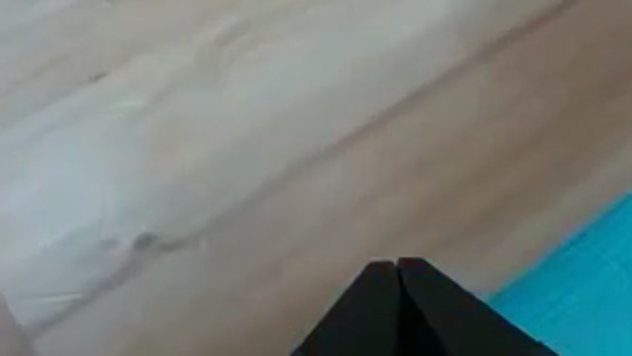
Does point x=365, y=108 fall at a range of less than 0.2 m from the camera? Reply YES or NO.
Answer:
YES
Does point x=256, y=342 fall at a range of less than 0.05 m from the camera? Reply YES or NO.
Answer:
NO
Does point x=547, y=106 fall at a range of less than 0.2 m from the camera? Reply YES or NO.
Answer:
YES
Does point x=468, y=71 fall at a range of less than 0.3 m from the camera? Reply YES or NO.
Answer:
YES
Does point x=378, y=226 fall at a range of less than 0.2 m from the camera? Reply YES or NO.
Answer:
YES
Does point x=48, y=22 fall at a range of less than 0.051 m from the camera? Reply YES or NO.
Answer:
NO
